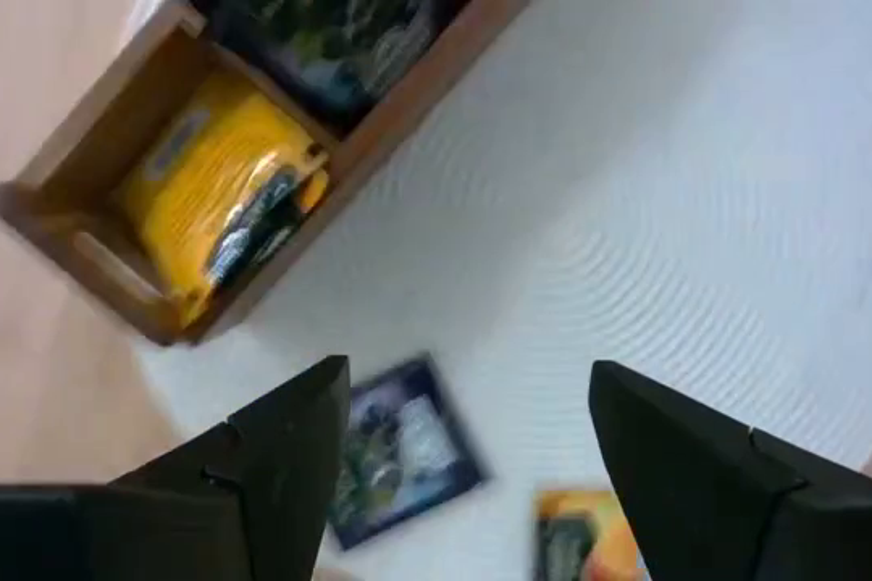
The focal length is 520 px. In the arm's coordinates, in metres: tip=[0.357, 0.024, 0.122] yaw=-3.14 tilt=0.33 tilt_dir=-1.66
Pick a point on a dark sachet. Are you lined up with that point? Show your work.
Dark sachet: pixel (399, 449)
Spot straight below the gripper: (450, 333)
Gap right in the picture ≈ -0.023 m
Gap up in the picture ≈ -0.052 m
Picture right, in the arm's axes = (cos(yaw), sin(yaw)) = (cos(-3.14), sin(-3.14)) = (-1.000, -0.002)
Picture up, in the arm's axes = (-sin(yaw), cos(yaw)) = (0.002, -1.000)
Move = gap right × picture right + gap up × picture up = -0.023 × (-1.000, -0.002) + (-0.052) × (0.002, -1.000) = (0.023, 0.052) m
Goal = tip + move = (0.357, 0.024) + (0.023, 0.052) = (0.380, 0.076) m
Length of the move = √(0.023² + 0.052²) = 0.057 m
Lined up (within 0.02 m)? 0.057 ≥ 0.02, so no
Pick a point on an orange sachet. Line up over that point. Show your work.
Orange sachet: pixel (590, 533)
Spot straight below the gripper: (450, 333)
Gap right in the picture ≈ 0.063 m
Gap up in the picture ≈ -0.091 m
Picture right, in the arm's axes = (cos(yaw), sin(yaw)) = (cos(-3.14), sin(-3.14)) = (-1.000, -0.002)
Picture up, in the arm's axes = (-sin(yaw), cos(yaw)) = (0.002, -1.000)
Move = gap right × picture right + gap up × picture up = 0.063 × (-1.000, -0.002) + (-0.091) × (0.002, -1.000) = (-0.063, 0.091) m
Goal = tip + move = (0.357, 0.024) + (-0.063, 0.091) = (0.294, 0.115) m
Length of the move = √((-0.063)² + 0.091²) = 0.111 m
Already lined up (within 0.02 m)? 0.111 ≥ 0.02, so no
